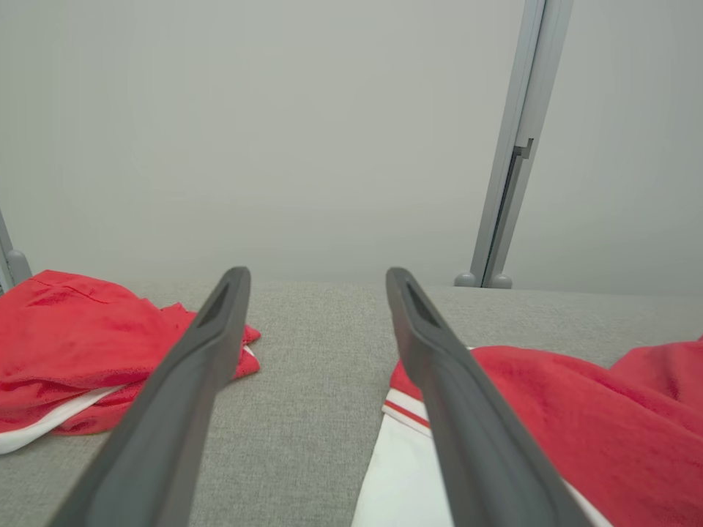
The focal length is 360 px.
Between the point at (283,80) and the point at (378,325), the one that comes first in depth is the point at (378,325).
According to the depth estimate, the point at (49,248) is 704 millimetres from the camera.
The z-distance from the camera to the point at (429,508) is 188 millimetres.
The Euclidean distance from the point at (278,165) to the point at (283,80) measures 141 millimetres.
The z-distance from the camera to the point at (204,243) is 696 millimetres.
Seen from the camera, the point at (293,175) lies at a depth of 636 millimetres.
